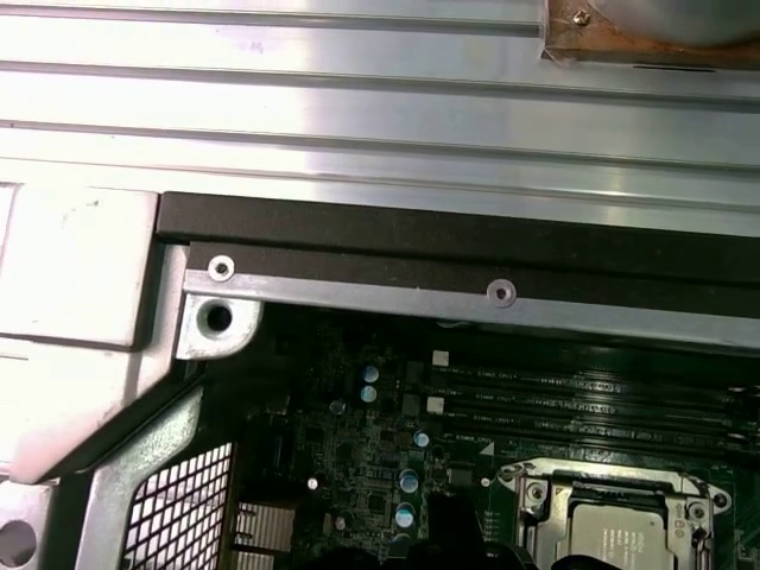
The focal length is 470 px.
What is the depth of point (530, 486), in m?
0.214
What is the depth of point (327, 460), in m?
0.221
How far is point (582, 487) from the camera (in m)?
0.213
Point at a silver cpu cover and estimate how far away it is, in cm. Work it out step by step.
Location: (629, 517)
Opposite edges: (517, 514), (721, 514)
Size in pixels = 721 − 517 = 204 px
Actual size ≈ 9.0 cm
Distance = focal length × actual size / size in pixels = 470 × 9.0 / 204 = 20.7 cm
